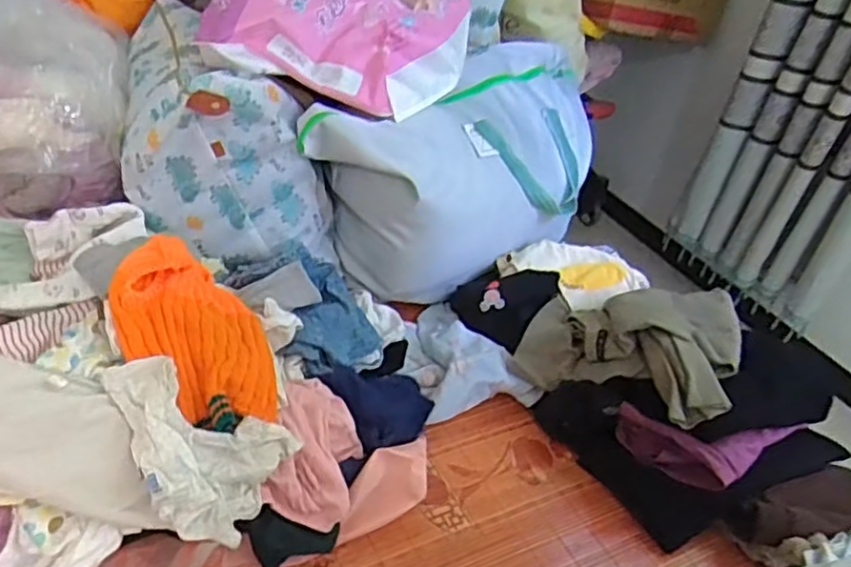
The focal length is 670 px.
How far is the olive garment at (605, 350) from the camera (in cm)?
103.5
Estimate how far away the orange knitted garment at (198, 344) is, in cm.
85.5
